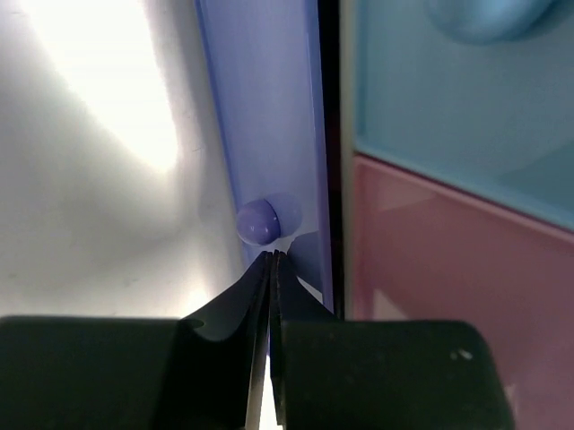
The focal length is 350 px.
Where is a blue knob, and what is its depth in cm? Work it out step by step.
Position in the image: (257, 221)
Endpoints: (250, 202), (264, 244)
Span in the image = sqrt((264 - 250)^2 + (244 - 202)^2) = 44 px
Real span: about 1.8 cm
Depth = focal length * real span / span in the image = 350 * 1.8 / 44 = 14.3 cm
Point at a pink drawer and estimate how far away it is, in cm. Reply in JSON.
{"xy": [439, 253], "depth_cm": 8.6}
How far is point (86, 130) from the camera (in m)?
0.133
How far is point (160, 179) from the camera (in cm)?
15.5
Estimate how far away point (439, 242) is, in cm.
8.5
